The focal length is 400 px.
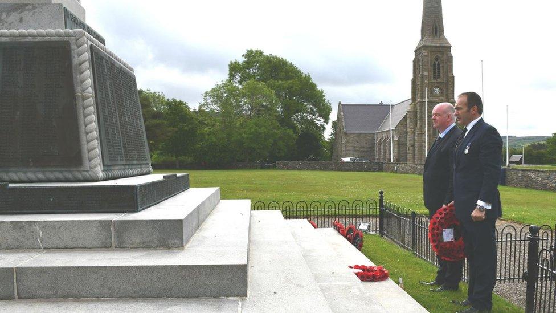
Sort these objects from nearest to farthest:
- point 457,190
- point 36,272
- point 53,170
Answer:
1. point 36,272
2. point 457,190
3. point 53,170

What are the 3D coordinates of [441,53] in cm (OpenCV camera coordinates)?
(2509, -1576, 6147)

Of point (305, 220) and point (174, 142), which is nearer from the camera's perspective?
point (305, 220)

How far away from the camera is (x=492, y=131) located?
14.4ft

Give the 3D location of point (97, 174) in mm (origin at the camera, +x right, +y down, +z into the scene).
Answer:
(-2496, 252, 5520)

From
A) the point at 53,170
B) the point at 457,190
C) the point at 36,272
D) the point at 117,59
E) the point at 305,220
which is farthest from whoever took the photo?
the point at 305,220

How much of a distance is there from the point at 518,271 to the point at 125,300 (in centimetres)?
594

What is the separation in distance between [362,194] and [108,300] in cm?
1786

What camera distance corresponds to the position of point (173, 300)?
377cm

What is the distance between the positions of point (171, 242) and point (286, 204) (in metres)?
11.4

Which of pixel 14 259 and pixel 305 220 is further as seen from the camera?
pixel 305 220

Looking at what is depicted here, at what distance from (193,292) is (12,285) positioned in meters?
1.66

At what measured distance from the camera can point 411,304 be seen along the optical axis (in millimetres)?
4715

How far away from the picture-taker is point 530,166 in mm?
65062

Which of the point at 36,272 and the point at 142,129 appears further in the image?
the point at 142,129

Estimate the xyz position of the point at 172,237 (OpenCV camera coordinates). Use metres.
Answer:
(-1.15, 0.88, 4.38)

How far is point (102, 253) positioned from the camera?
422 cm

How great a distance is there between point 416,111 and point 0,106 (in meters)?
61.4

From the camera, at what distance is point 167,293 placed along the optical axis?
12.5 ft

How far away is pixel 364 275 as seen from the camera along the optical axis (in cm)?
562

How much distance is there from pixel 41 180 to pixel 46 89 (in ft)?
4.16

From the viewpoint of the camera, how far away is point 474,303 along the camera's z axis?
4500mm

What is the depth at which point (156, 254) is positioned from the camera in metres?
4.16
